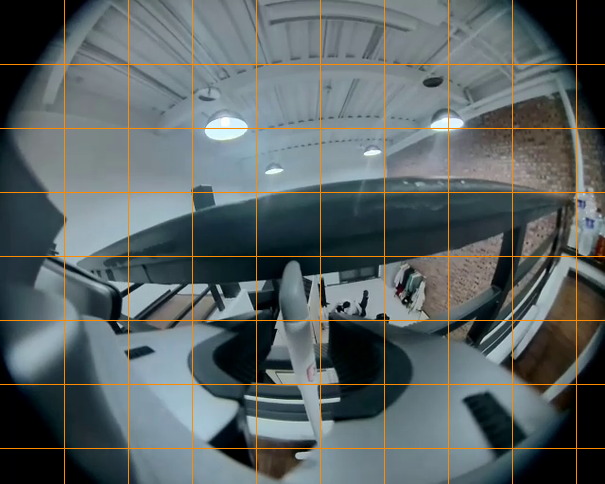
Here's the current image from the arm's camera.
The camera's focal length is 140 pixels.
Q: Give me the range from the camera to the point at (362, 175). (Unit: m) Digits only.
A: 5.2
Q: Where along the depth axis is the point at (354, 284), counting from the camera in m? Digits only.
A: 6.5
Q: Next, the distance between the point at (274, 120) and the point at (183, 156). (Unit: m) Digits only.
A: 2.3
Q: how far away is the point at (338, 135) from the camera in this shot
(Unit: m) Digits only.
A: 4.3
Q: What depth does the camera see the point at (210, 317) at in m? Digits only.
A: 1.2
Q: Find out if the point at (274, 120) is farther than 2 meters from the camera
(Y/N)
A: Y
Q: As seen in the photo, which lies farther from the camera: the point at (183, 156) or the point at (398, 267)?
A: point at (398, 267)
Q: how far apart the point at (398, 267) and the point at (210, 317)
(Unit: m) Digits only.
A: 6.3
